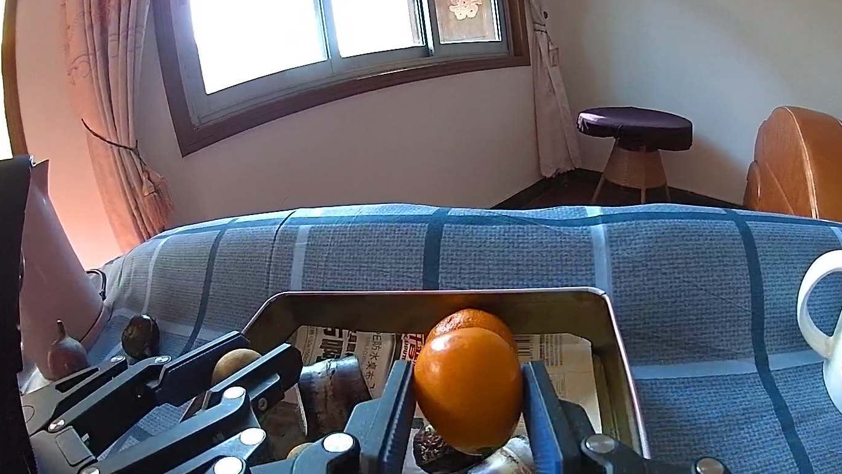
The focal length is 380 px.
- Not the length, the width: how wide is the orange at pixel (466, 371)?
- 3 centimetres
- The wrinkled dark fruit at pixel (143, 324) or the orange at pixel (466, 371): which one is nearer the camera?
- The orange
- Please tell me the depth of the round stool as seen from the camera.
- 151 centimetres
